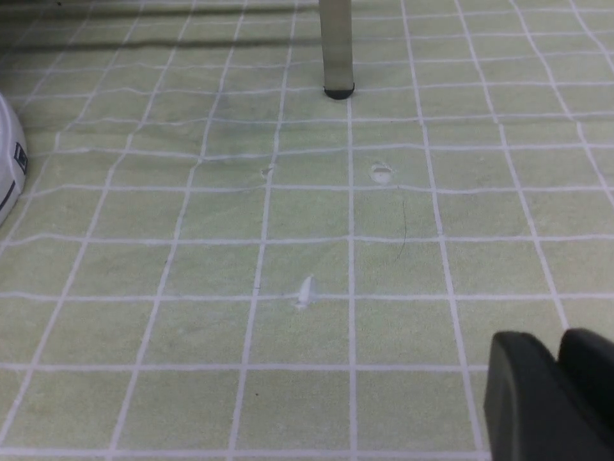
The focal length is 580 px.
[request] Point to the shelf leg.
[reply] 337,51
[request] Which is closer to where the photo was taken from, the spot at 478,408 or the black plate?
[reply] Black plate not found
